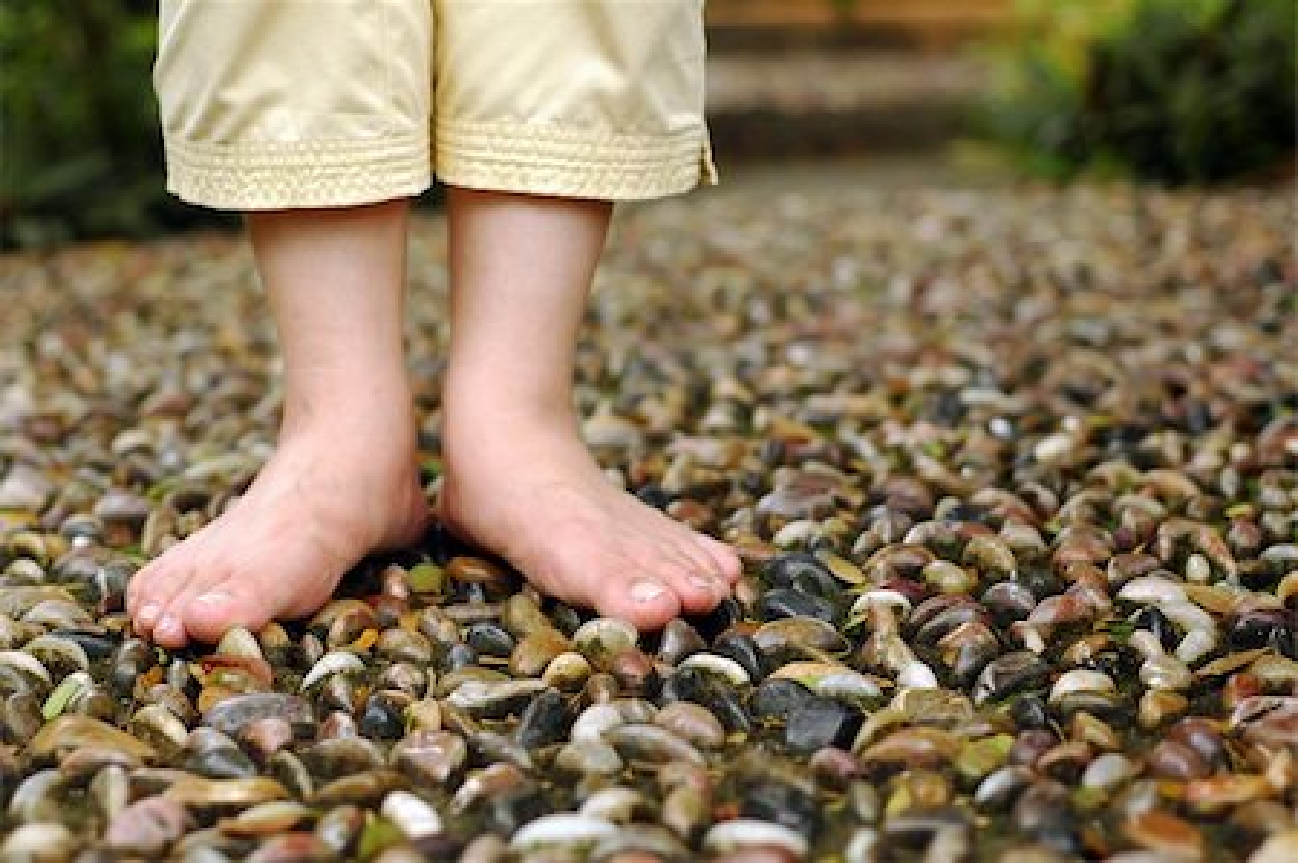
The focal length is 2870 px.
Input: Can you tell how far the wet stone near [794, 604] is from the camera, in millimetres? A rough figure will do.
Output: 1184 mm
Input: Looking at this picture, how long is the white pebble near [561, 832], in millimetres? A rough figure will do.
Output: 36 mm
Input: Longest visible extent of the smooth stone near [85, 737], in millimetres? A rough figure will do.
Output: 44 mm
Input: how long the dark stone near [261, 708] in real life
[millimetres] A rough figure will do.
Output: 41 mm
